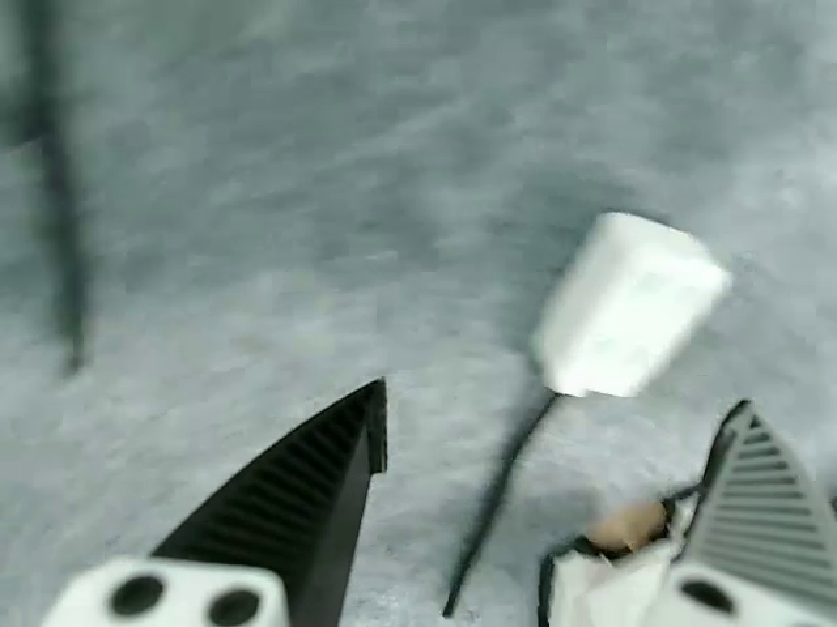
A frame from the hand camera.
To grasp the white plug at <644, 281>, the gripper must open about 3.5cm.
